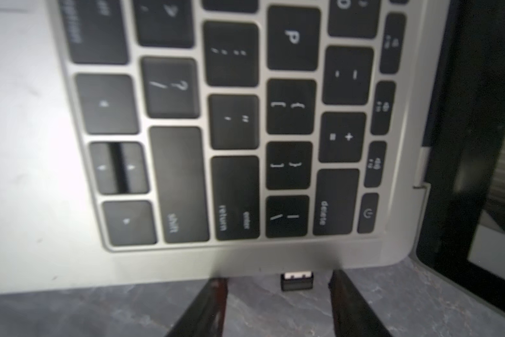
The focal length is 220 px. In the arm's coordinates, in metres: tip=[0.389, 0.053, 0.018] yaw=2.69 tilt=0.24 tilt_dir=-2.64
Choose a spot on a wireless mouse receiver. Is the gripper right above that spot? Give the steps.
Wireless mouse receiver: at (296, 280)
Going straight down, the gripper lands at: (277, 282)
Offset right in the picture ≈ 0.008 m
Offset up in the picture ≈ 0.002 m
Picture right, in the arm's axes = (cos(yaw), sin(yaw)) = (cos(2.69), sin(2.69)) = (-0.900, 0.436)
Picture up, in the arm's axes = (-sin(yaw), cos(yaw)) = (-0.436, -0.900)
Move = offset right * picture right + offset up * picture up = 0.008 * (-0.900, 0.436) + 0.002 * (-0.436, -0.900) = (-0.008, 0.002) m
Goal = tip + move = (0.389, 0.053) + (-0.008, 0.002) = (0.381, 0.055) m
Length of the move = sqrt((-0.008)^2 + 0.002^2) = 0.008 m
Lined up (within 0.02 m)? 0.008 < 0.02, so yes
